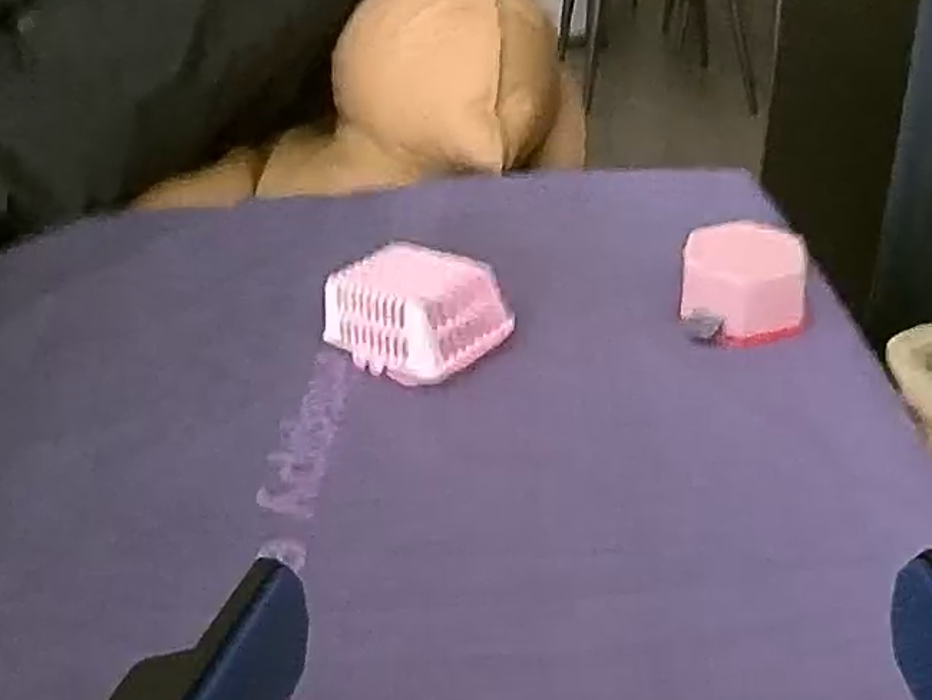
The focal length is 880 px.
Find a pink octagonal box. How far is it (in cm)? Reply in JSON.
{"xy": [743, 281], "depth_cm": 39.9}
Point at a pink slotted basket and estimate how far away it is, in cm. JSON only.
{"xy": [415, 314], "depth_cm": 37.6}
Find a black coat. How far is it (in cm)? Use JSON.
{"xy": [102, 49], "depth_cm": 61.1}
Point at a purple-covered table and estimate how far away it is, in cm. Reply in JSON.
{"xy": [547, 580], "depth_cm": 29.2}
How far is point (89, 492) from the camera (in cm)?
32.3
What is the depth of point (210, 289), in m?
0.465
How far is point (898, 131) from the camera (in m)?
0.572
